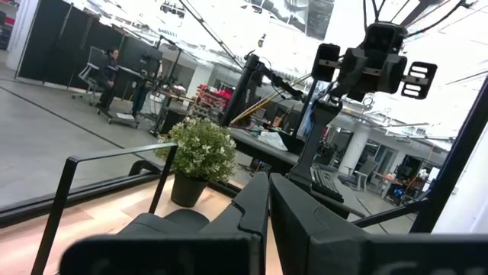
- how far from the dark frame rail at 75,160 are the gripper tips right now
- 20.8 cm away.
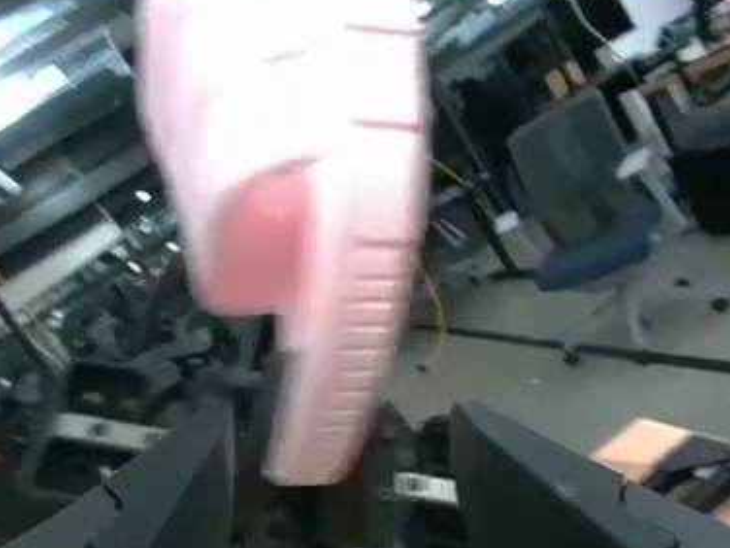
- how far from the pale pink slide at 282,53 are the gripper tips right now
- 8.9 cm away.
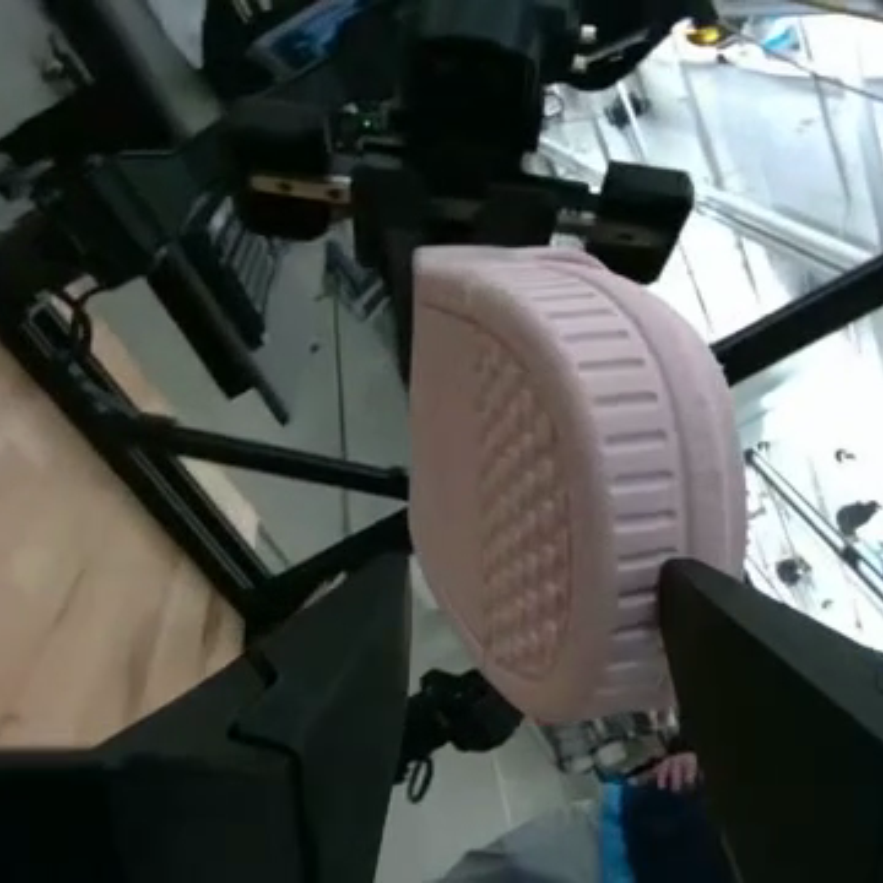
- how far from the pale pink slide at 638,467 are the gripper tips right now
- 2.1 cm away.
